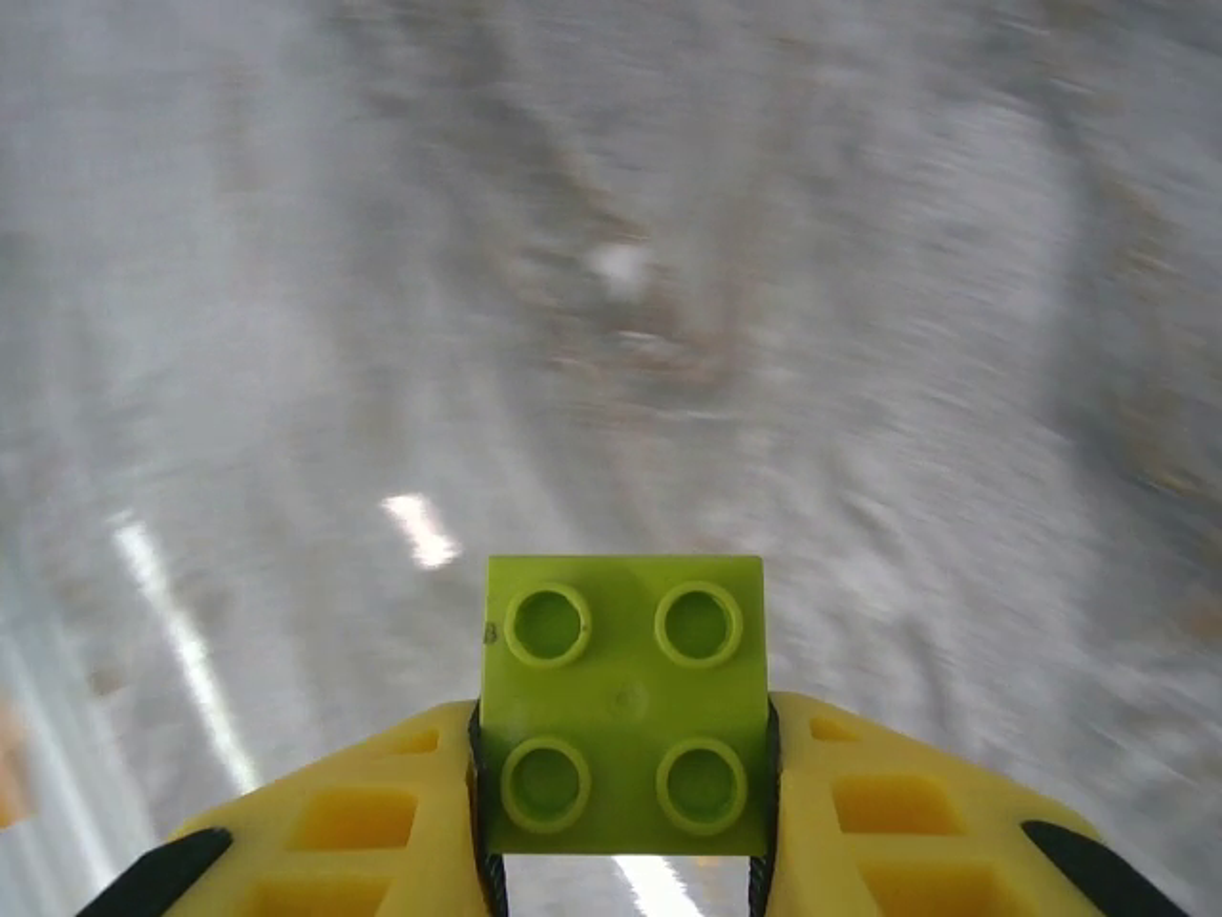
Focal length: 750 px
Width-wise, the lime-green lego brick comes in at 3.2 centimeters.
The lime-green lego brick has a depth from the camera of 8.2 centimeters.
